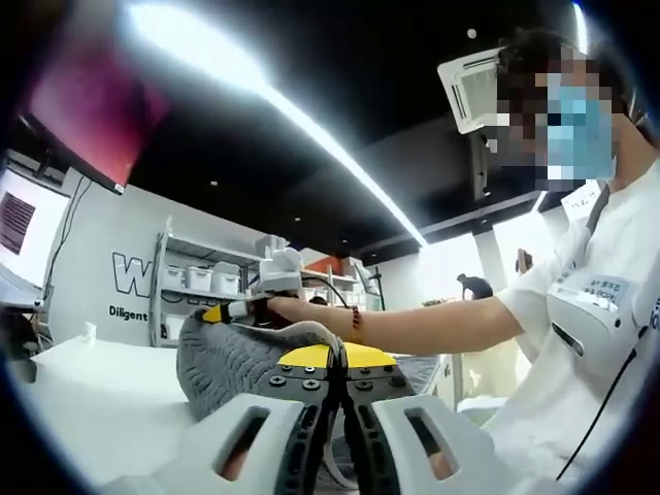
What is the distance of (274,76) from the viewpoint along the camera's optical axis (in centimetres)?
140.1

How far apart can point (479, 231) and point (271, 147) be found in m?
5.547

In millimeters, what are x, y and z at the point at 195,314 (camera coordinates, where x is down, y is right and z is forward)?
(113, -232, 300)

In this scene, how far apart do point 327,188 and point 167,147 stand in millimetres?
2274

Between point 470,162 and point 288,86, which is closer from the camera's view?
point 288,86

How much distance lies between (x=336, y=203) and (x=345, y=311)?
3347mm

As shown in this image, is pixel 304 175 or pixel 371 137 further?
pixel 304 175

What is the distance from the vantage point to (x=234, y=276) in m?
2.444

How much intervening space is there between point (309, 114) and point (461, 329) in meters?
2.224

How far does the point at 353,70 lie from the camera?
1.386m

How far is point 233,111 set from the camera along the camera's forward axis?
5.464 ft

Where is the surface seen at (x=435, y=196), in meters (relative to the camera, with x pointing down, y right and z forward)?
(-0.917, 1.867, 3.609)

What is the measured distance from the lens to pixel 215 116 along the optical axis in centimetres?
163.7

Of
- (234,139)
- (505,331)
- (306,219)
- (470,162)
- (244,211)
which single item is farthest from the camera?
(306,219)

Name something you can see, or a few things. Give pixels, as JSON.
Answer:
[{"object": "white table", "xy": [93, 402]}, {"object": "grey knitted towel", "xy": [239, 363]}]

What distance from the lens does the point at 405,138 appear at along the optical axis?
2.261m

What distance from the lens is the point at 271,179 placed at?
2.732 m

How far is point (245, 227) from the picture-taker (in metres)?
3.654
